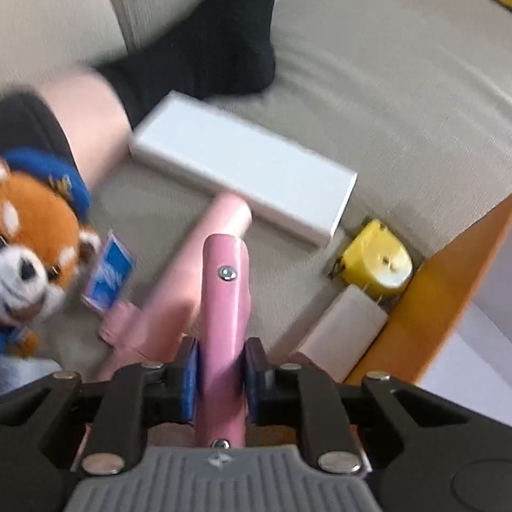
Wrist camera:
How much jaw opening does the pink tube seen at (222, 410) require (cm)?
1.5 centimeters
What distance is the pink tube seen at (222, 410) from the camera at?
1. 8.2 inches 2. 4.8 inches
2.
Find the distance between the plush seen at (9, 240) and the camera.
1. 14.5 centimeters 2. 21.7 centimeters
1.
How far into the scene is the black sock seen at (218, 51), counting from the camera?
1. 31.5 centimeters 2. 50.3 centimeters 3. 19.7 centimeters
1.
